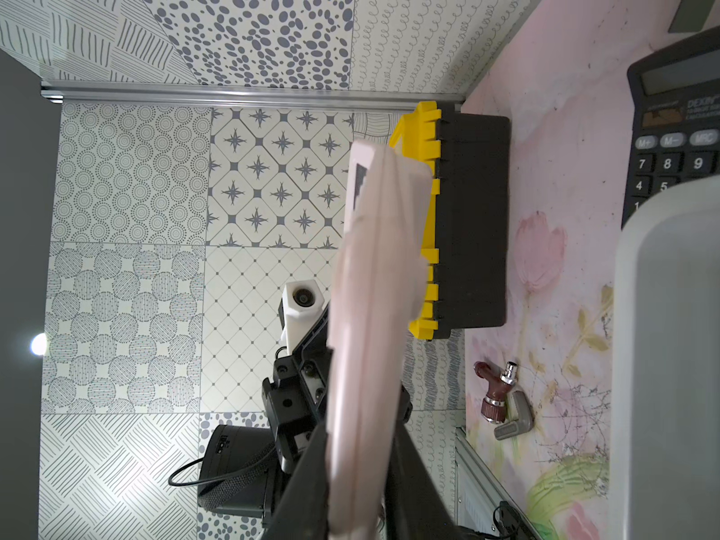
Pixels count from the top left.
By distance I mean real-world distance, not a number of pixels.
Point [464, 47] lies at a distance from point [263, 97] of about 44 centimeters.
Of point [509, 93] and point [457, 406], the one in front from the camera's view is point [509, 93].
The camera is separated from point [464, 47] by 57 centimeters.
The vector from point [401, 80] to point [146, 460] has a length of 97 centimeters.
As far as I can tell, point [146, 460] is 68 centimeters from the camera.
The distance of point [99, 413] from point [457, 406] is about 81 centimeters.
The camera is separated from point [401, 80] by 66 centimeters.
